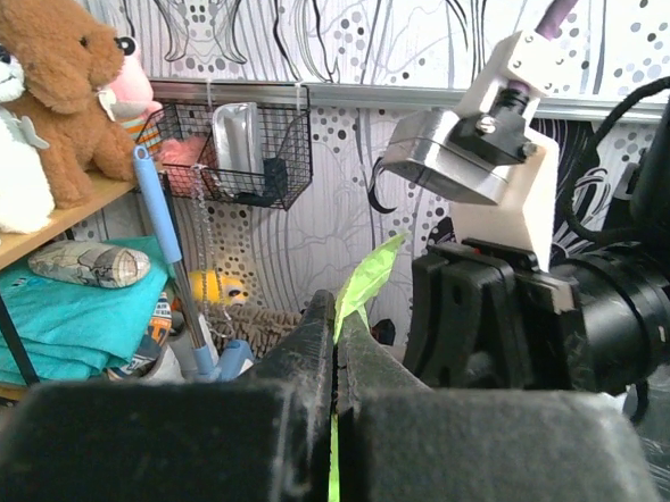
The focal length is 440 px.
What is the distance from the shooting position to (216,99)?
2.437 ft

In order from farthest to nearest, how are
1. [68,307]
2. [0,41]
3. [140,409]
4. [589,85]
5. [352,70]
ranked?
[352,70] > [589,85] > [68,307] > [0,41] > [140,409]

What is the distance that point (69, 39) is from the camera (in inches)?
17.75

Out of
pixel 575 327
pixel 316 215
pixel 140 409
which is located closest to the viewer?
pixel 140 409

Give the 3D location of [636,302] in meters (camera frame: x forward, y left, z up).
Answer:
(0.181, -0.126, -0.022)

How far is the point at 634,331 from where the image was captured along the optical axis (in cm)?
17.9

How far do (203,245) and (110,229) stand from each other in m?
0.176

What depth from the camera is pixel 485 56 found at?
619mm

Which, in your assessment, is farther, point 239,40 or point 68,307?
point 239,40

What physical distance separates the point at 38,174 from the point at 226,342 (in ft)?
1.353

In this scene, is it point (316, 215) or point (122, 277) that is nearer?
point (122, 277)

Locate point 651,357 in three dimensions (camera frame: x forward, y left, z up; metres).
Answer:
(0.180, -0.132, -0.044)

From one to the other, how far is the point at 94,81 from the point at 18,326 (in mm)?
279

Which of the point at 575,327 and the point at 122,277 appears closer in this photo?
the point at 575,327

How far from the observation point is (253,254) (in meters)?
0.923

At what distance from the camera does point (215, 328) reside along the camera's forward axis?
77.3 cm

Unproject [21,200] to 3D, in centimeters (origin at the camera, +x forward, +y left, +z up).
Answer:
(42.9, 30.6, 4.9)

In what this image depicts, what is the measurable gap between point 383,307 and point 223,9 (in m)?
0.597

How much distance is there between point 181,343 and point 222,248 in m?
0.324

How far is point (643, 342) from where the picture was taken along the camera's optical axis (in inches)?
7.09

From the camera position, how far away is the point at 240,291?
946 millimetres

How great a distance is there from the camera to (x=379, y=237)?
0.818 m

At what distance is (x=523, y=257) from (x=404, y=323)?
28.90 inches
